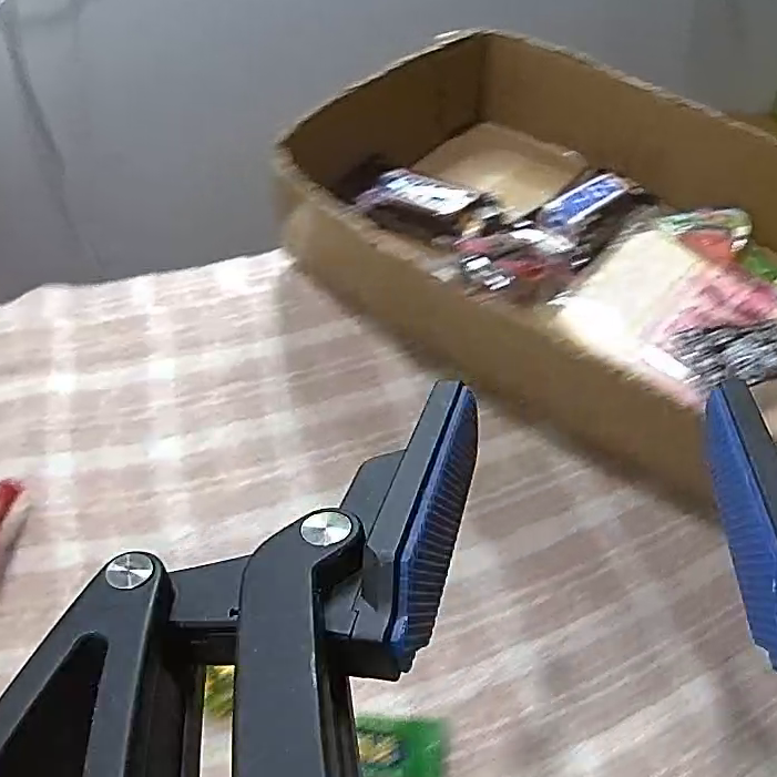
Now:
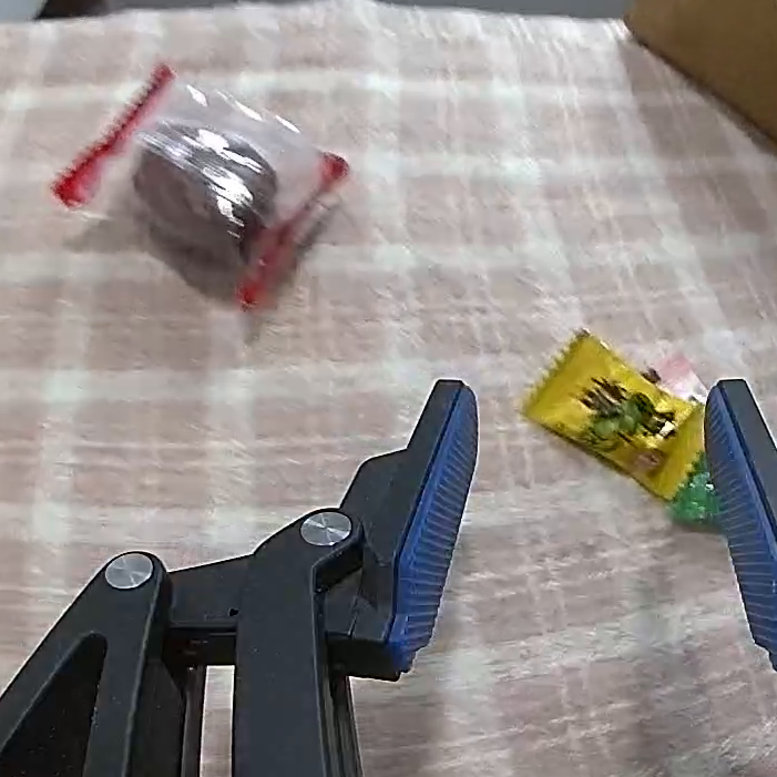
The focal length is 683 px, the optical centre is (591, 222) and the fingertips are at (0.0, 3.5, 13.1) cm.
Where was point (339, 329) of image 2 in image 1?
[37, 619]
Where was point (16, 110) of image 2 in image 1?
out of view
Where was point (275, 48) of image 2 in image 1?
out of view
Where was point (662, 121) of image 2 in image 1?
[306, 365]
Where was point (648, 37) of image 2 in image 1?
[306, 263]
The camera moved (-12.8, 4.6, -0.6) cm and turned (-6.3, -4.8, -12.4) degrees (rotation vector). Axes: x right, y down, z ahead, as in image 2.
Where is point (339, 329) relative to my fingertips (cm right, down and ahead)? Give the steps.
Same point in image 1: (37, 619)
Lens distortion: too large to triangulate
Depth ≈ 17.4 cm
Right of the camera ≈ -6.8 cm
Down from the camera ≈ 2.9 cm
From the fingertips = (right, down, depth) − fingertips = (-6.8, 2.9, 17.4) − (0.0, 3.5, 13.1) = (-6.8, -0.6, 4.3) cm
Is that point where the fingertips would close? no
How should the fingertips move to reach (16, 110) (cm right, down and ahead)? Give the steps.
Same point in image 1: out of view, so can't triangulate
Depth ≈ 17.6 cm
Right of the camera ≈ -20.5 cm
Down from the camera ≈ -4.0 cm
From the fingertips = (right, down, depth) − fingertips = (-20.5, -4.0, 17.6) − (0.0, 3.5, 13.1) = (-20.5, -7.5, 4.5) cm
Is that point where the fingertips would close? no
